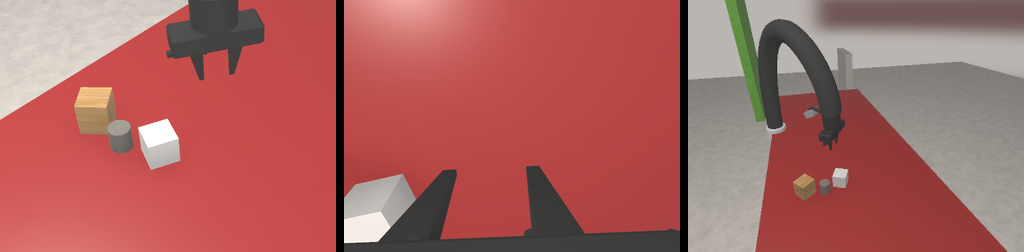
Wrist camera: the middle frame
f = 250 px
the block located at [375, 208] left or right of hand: Left
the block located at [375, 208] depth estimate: 0.17 m
